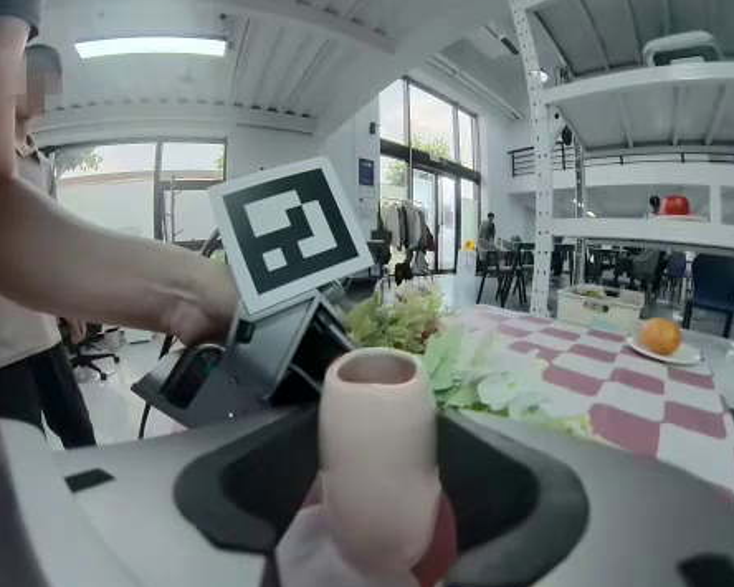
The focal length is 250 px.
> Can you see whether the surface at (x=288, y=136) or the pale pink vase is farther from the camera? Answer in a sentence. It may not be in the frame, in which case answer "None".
The surface at (x=288, y=136) sits farther back.
